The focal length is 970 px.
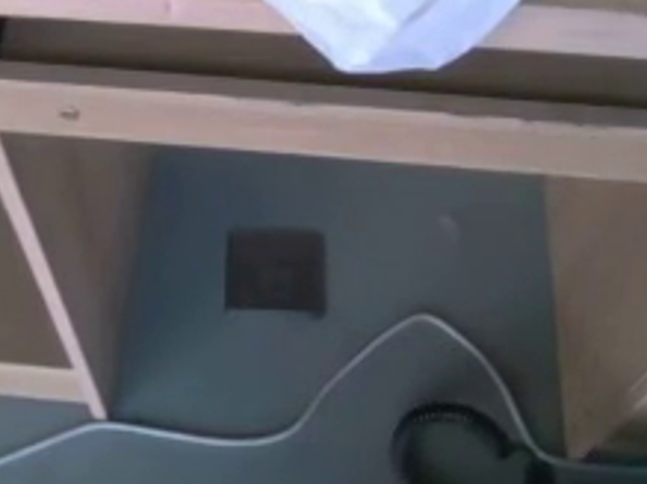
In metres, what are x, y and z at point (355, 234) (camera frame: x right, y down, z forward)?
(0.036, -0.009, 1.207)

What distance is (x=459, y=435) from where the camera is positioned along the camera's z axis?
3.591 ft

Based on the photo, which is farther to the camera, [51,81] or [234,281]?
[234,281]

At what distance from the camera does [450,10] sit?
1.329 ft

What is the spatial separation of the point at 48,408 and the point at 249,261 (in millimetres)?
292

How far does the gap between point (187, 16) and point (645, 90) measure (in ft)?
0.888

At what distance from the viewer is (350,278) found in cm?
117.8

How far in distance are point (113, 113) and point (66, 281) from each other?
316 mm

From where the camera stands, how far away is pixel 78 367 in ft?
3.121

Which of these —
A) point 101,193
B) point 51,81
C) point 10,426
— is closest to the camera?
point 51,81

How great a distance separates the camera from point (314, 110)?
54.9cm

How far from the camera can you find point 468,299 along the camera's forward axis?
3.877 feet

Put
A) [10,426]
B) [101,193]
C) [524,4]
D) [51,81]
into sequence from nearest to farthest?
1. [524,4]
2. [51,81]
3. [101,193]
4. [10,426]

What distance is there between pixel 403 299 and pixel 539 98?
2.043 feet

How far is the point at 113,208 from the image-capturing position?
0.990m

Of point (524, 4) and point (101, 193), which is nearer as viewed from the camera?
point (524, 4)

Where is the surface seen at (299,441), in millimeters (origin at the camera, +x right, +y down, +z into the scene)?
(-29, 220, 1082)

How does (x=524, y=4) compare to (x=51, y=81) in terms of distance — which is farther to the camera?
(x=51, y=81)

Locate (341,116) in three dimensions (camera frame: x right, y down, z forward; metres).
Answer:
(0.009, -0.071, 0.555)

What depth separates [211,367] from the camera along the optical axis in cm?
111.0

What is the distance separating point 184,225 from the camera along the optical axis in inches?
46.82

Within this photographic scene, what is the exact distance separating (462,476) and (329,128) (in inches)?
24.25

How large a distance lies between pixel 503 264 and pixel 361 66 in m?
0.837
